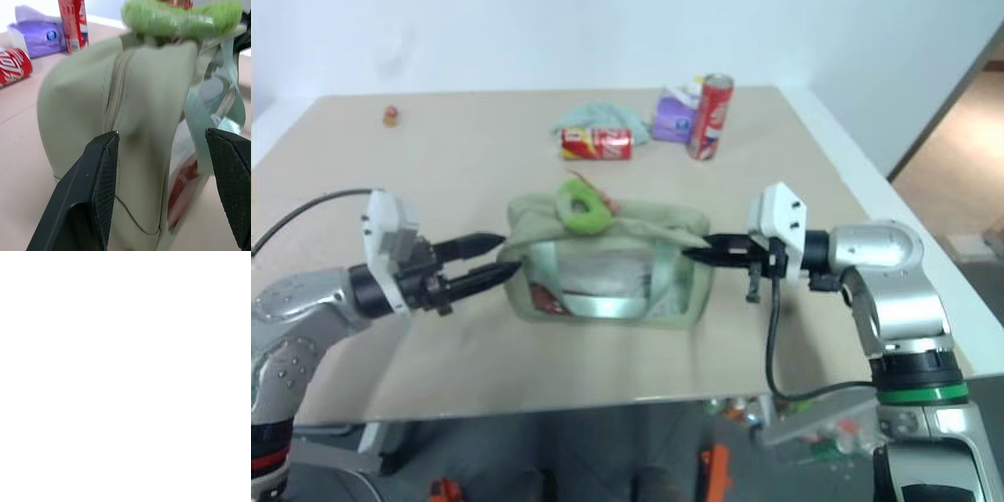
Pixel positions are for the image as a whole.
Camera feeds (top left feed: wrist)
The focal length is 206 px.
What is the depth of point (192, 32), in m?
0.134
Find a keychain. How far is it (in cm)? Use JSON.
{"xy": [181, 18], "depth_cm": 13.5}
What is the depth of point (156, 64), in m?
0.113
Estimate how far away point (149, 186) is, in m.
0.113
